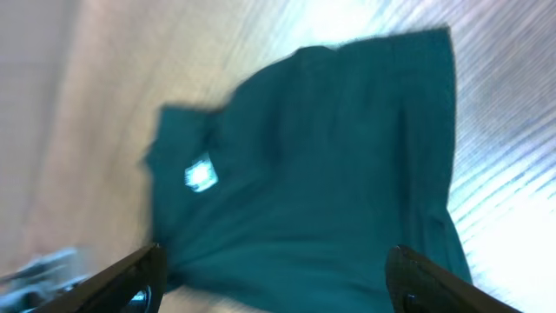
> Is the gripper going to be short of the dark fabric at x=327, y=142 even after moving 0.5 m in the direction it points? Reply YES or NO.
NO
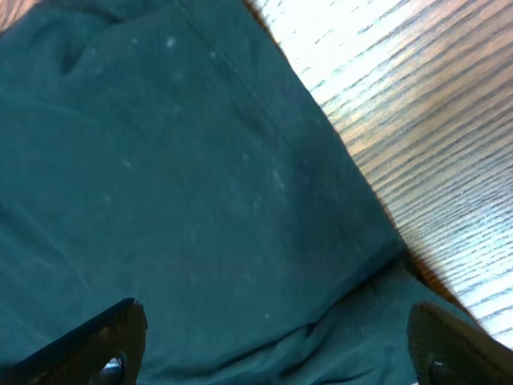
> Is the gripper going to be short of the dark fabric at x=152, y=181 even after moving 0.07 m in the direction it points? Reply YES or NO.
YES
